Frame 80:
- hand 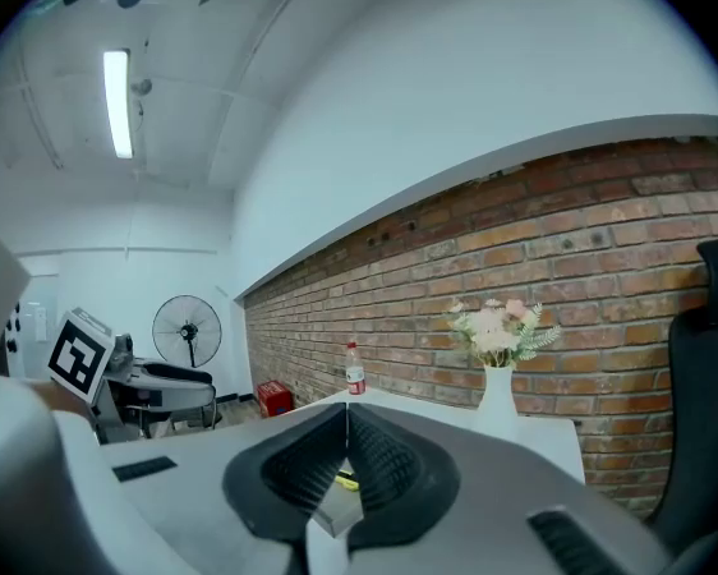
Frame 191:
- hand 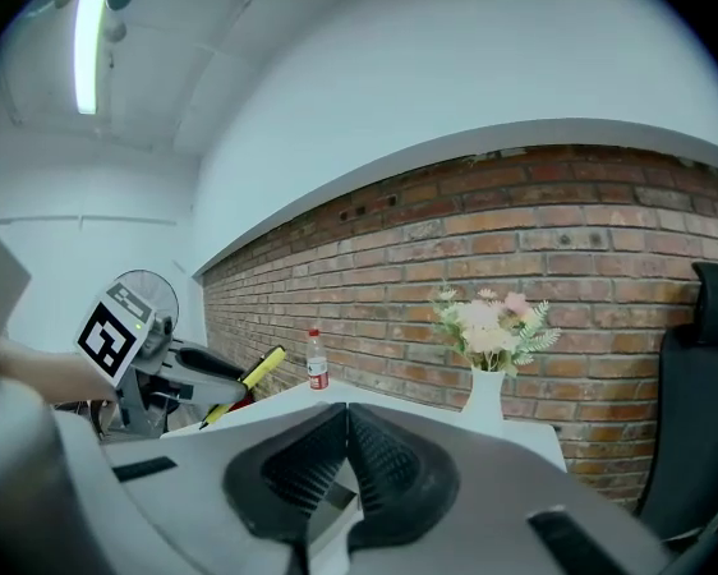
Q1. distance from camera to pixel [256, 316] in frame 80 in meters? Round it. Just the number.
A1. 1.9

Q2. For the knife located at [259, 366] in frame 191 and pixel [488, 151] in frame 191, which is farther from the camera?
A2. pixel [488, 151] in frame 191

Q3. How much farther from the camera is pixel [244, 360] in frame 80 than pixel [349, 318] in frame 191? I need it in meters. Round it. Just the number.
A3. 1.5

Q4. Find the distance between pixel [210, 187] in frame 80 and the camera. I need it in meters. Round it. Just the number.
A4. 2.2

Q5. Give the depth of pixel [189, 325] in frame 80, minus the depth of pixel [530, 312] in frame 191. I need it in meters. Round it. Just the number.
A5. 1.3

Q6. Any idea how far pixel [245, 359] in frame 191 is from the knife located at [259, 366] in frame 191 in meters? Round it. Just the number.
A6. 1.2

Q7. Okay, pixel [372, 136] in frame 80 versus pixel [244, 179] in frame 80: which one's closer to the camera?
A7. pixel [372, 136] in frame 80

